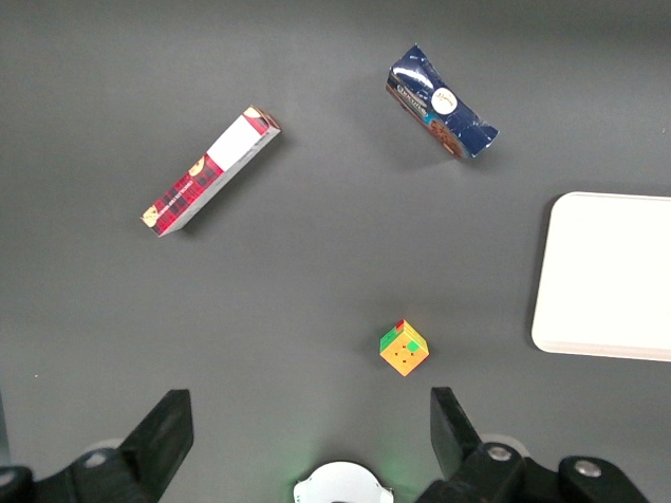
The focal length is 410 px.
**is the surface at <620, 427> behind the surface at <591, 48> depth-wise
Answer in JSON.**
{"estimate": true}

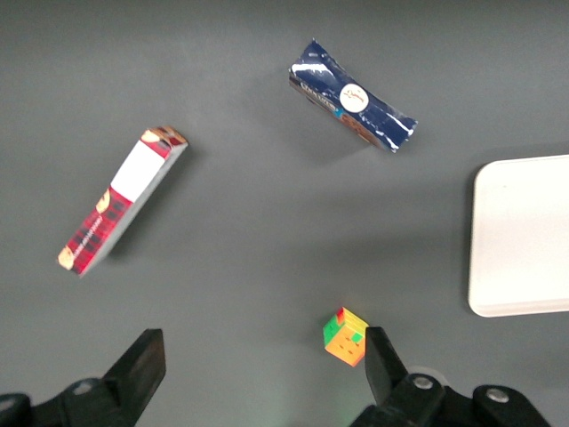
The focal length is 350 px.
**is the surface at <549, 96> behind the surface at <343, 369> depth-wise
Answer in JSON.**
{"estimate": false}

